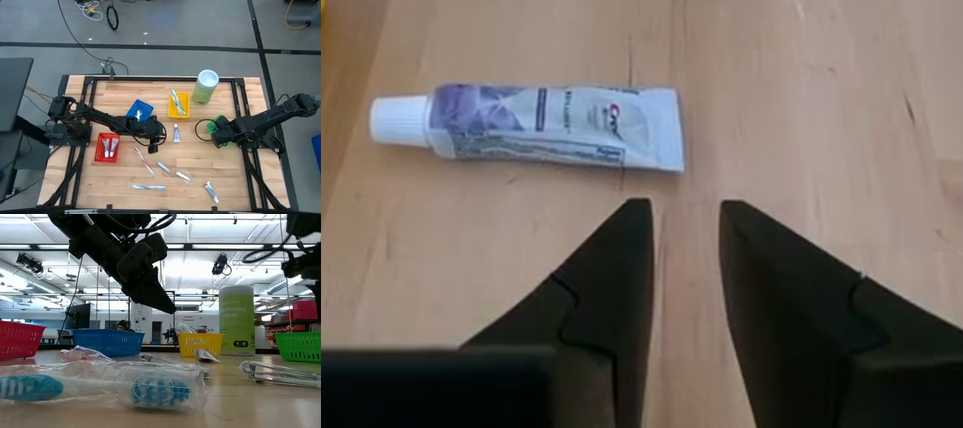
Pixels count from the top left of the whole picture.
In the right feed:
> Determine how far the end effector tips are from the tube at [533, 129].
0.099 meters.
